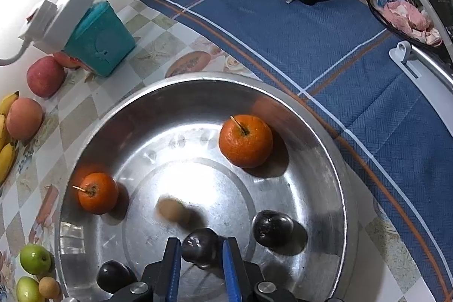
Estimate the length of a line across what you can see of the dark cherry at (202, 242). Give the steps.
Real size ≈ 2.8 cm
Edge pixels: (200, 268), (204, 227)
Size in the image = √((204 - 200)² + (268 - 227)²) = 41 px
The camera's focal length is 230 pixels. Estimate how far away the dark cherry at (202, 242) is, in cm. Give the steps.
Distance = focal length · real size / size in the image = 230 · 2.8 / 41 = 15.7 cm
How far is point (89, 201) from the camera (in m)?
0.177
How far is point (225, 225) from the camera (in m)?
0.162
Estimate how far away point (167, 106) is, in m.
0.186
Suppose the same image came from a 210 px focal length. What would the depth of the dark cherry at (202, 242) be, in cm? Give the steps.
Distance = focal length · real size / size in the image = 210 · 2.8 / 41 = 14.3 cm
